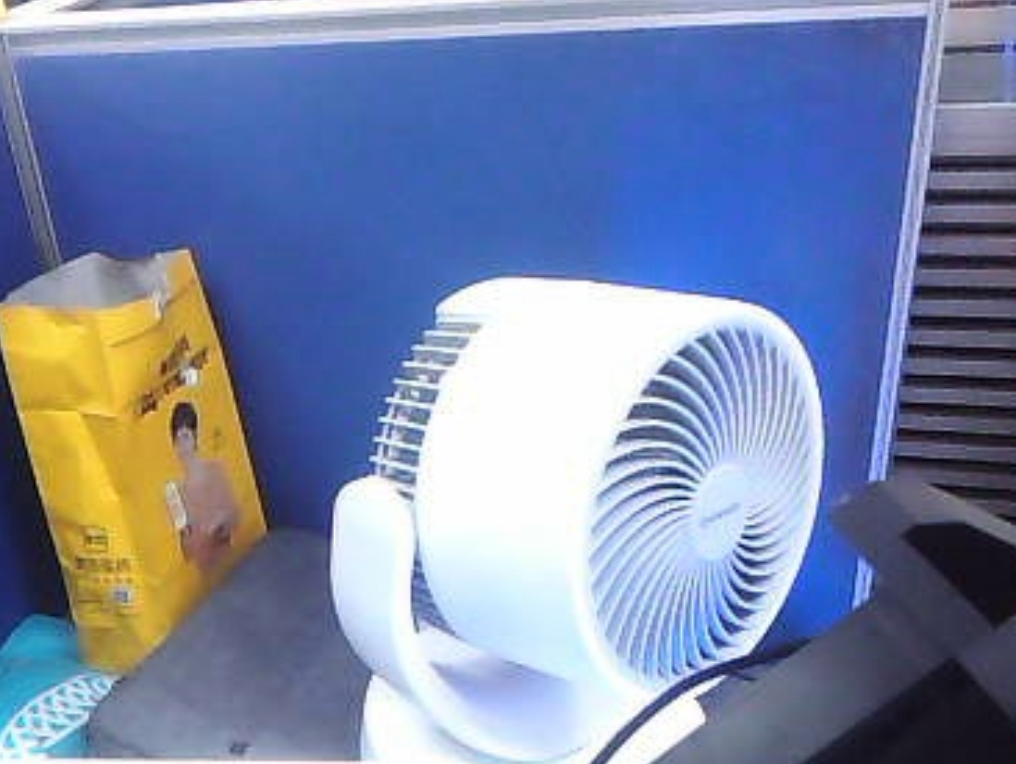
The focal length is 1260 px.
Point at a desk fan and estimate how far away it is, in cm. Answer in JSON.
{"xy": [573, 529], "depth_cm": 53.8}
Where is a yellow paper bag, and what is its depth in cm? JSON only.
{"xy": [112, 345], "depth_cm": 80.7}
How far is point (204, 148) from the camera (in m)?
0.869
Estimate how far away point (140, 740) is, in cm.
77.2
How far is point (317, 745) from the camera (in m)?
0.776
